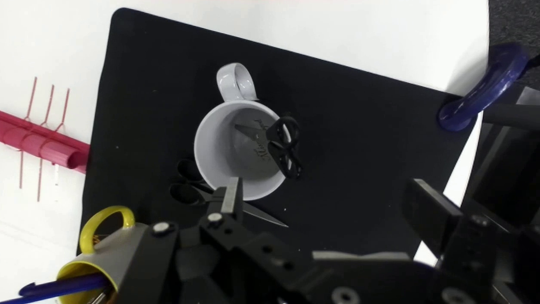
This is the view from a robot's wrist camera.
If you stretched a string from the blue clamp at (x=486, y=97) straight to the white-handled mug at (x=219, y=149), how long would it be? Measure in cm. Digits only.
25.2

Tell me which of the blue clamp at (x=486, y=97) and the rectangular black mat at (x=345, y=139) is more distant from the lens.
rectangular black mat

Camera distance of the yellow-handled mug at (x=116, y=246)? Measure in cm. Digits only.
36.5

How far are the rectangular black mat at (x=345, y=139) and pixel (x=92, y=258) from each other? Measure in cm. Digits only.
30.3

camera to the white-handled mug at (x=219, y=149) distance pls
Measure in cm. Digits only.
31.8

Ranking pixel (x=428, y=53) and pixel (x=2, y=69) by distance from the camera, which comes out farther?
pixel (x=2, y=69)

